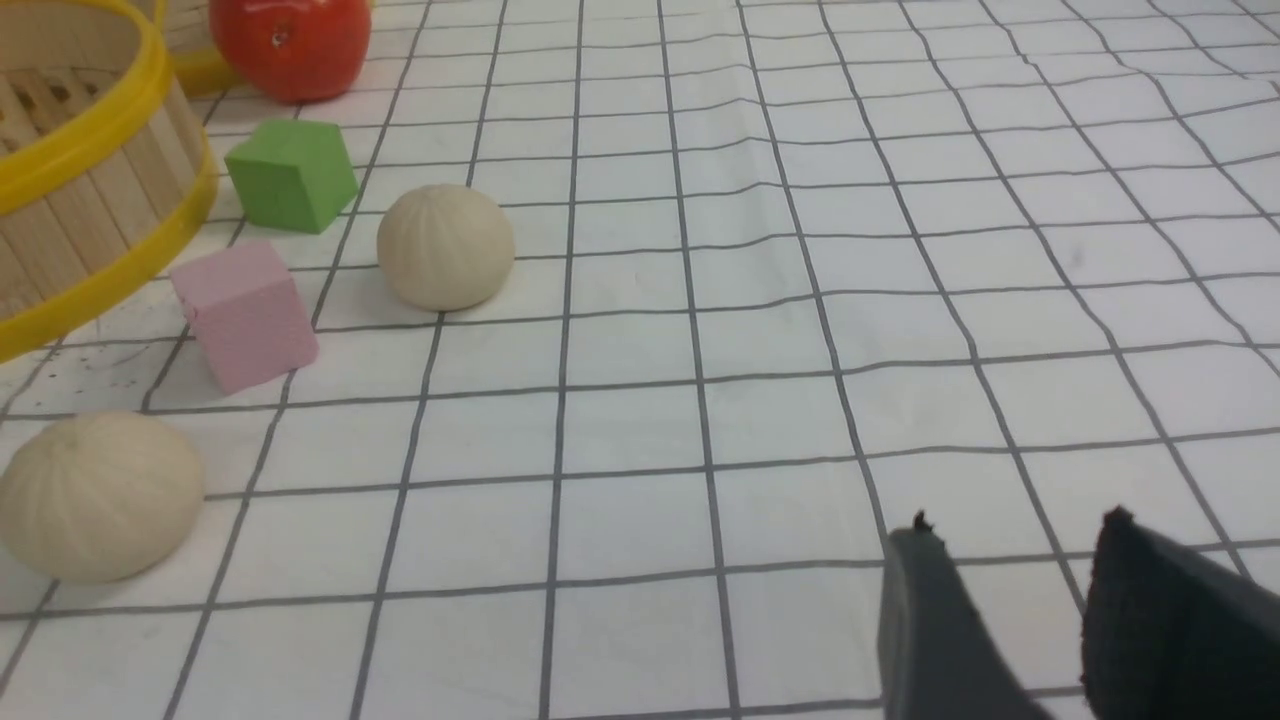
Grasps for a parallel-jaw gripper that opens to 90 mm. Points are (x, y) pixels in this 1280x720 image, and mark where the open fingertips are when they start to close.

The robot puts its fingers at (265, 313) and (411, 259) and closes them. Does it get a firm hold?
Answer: No

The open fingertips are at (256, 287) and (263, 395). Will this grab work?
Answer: Yes

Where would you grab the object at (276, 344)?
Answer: [[175, 367], [337, 309]]

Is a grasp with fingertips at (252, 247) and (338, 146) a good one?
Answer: Yes

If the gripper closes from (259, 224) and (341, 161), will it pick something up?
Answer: Yes

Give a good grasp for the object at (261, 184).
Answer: [[281, 228], [356, 163]]

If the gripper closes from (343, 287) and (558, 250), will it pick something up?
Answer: Yes

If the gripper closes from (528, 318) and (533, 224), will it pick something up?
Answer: No

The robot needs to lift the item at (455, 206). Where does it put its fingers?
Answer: [[343, 316], [553, 229]]

